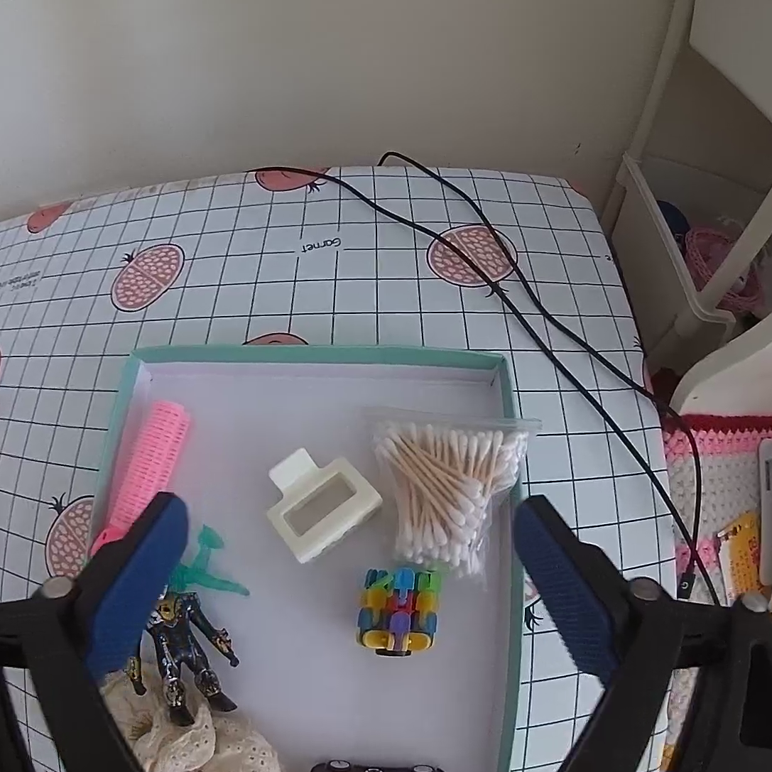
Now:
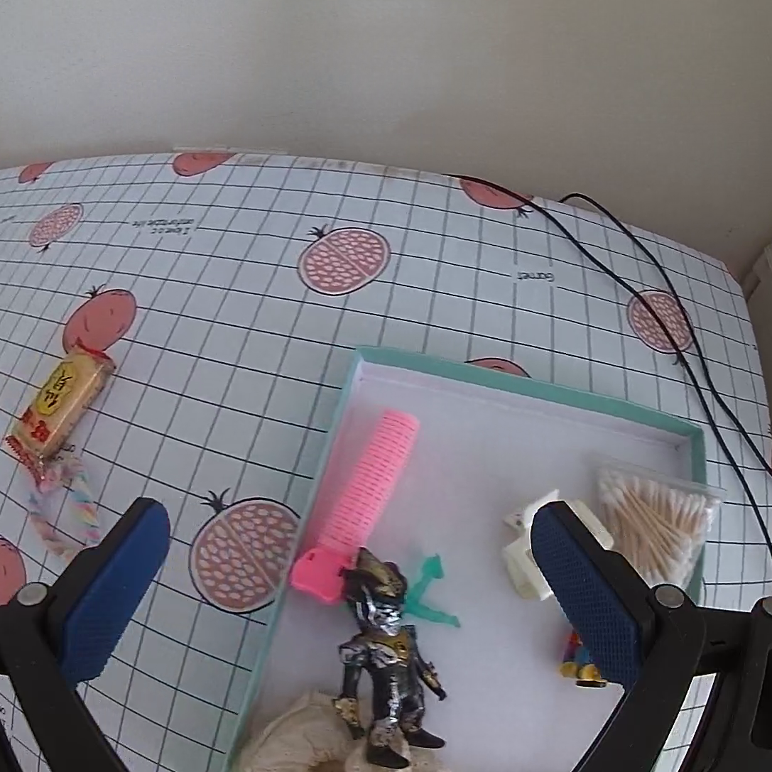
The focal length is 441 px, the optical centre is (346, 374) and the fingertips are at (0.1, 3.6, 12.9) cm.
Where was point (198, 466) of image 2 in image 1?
[44, 478]
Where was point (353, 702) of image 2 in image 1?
[134, 663]
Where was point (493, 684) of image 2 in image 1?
[288, 650]
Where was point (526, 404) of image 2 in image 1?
[298, 371]
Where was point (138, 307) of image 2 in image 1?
[1, 357]
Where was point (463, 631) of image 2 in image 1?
[251, 598]
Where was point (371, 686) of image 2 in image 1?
[154, 649]
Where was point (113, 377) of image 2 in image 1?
out of view
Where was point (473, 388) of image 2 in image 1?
[246, 366]
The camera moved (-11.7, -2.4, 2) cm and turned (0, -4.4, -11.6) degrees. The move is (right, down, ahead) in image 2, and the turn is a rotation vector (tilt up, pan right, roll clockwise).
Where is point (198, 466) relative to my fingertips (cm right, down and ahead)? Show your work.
Match in image 1: (44, 478)
Lens distortion: too large to triangulate
Estimated depth: about 24.2 cm
Right of the camera: about -8.6 cm
Down from the camera: about 5.4 cm
Offset = (right, down, depth) - fingertips = (-8.6, 5.4, 24.2) - (0.1, 3.6, 12.9) = (-8.7, 1.8, 11.3) cm
Between the fingers? no
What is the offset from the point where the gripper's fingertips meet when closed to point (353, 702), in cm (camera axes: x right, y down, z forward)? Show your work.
Match in image 1: (134, 663)
Lens distortion: too large to triangulate
Estimated depth: about 16.3 cm
Right of the camera: about 0.3 cm
Down from the camera: about 15.3 cm
Offset = (right, down, depth) - fingertips = (0.3, 15.3, 16.3) - (0.1, 3.6, 12.9) = (0.2, 11.7, 3.4) cm
Between the fingers? no
